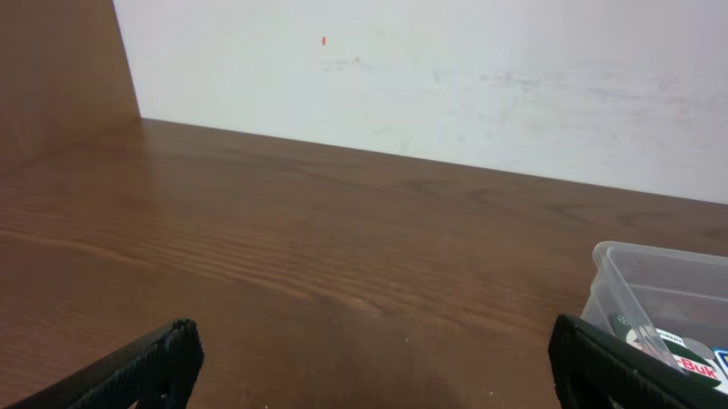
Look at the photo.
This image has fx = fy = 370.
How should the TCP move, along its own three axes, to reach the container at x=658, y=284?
right 22.8cm, down 10.8cm, forward 15.9cm
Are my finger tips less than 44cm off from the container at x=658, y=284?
yes
